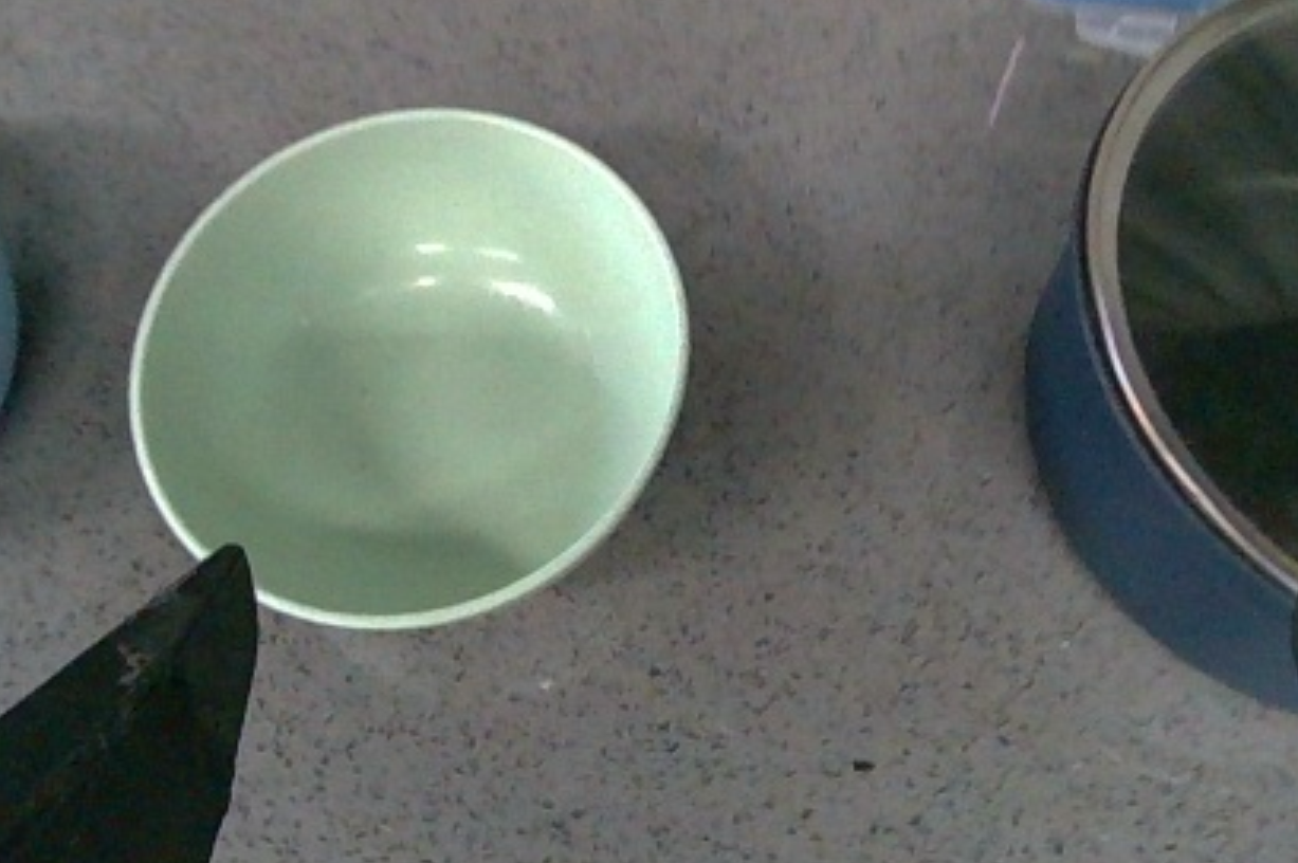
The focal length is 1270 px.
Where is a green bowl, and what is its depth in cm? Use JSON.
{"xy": [407, 379], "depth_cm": 35.7}
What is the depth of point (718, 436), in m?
0.347
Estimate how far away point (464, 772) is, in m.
0.312
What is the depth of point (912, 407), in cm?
34.7
